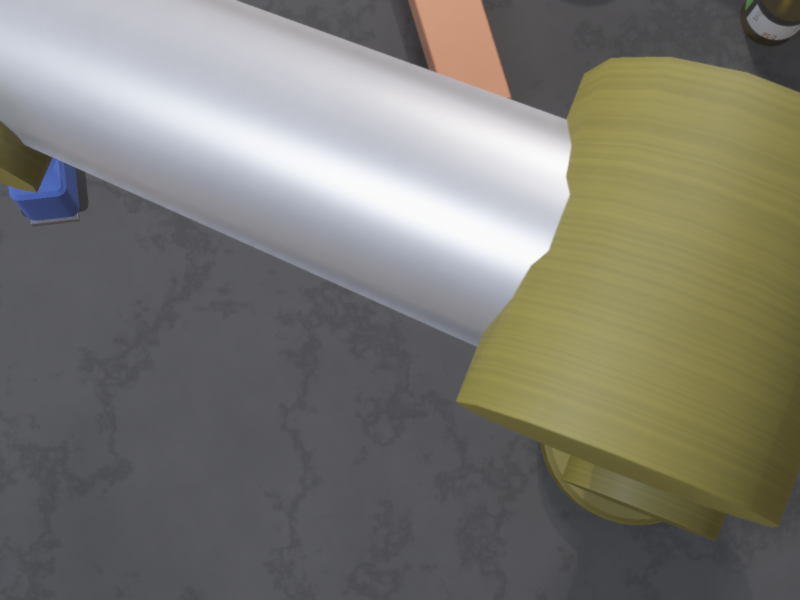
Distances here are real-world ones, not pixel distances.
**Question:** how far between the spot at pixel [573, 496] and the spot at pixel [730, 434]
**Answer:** It's about 54.0 centimeters.

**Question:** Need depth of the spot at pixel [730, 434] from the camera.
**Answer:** Estimated at 31.9 centimeters.

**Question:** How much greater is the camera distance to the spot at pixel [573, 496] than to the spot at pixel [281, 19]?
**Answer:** That's about 44.1 centimeters.

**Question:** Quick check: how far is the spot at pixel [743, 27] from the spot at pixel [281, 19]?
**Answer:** About 59.5 centimeters.

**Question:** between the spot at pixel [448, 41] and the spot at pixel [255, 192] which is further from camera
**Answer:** Farther: the spot at pixel [448, 41]

